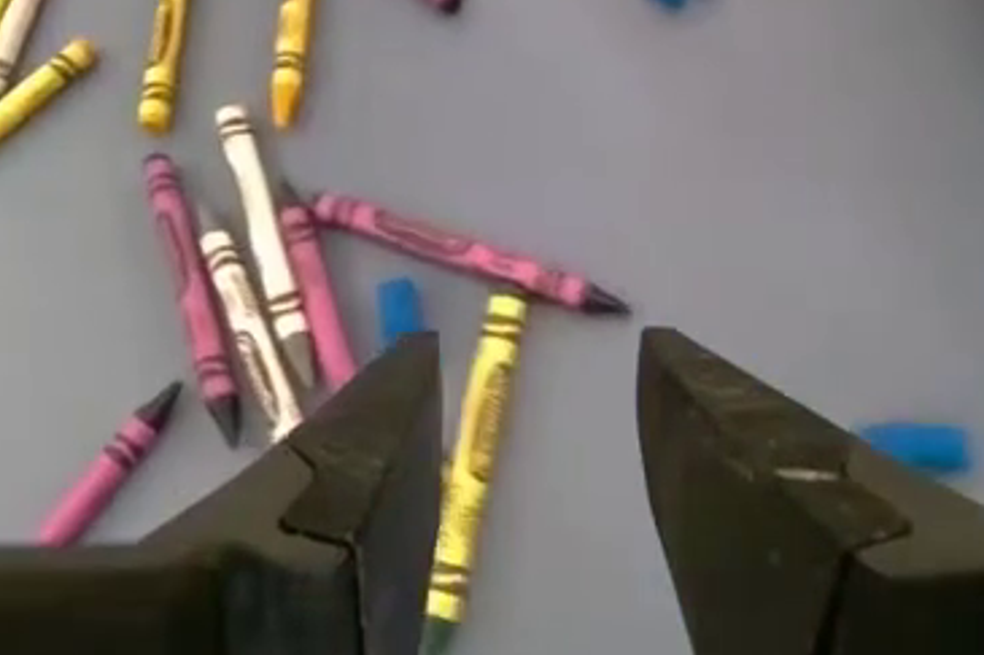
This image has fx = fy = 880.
> gripper needs to line up with the yellow crayon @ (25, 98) — move left or right?
left
> Quick check: if the gripper pushes 140 millimeters straight ahead, do the fingertips go beyond the yellow crayon?
no
